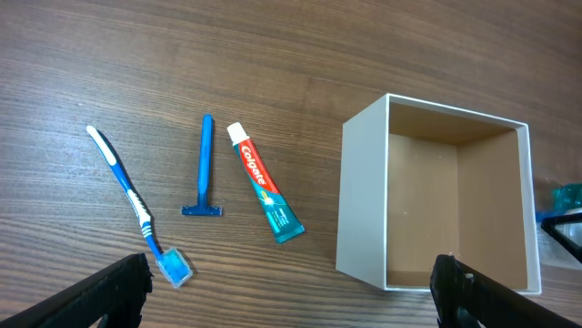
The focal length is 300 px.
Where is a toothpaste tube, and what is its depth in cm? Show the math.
Pixel: (287, 228)
Opposite edges: (234, 123), (291, 238)
Apparent size = √((291 - 234)² + (238 - 123)²) = 128 px
Actual size ≈ 14.5 cm
Depth = focal length × actual size / apparent size = 300 × 14.5 / 128 = 34.0 cm
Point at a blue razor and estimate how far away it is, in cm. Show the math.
Pixel: (201, 210)
Opposite edges: (201, 126), (201, 215)
Apparent size = 215 - 126 = 89 px
Actual size ≈ 9.9 cm
Depth = focal length × actual size / apparent size = 300 × 9.9 / 89 = 33.4 cm
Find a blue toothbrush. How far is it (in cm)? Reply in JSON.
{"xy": [175, 268], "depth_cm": 29.9}
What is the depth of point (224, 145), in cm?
34.4
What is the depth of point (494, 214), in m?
0.36
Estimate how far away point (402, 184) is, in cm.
39.4
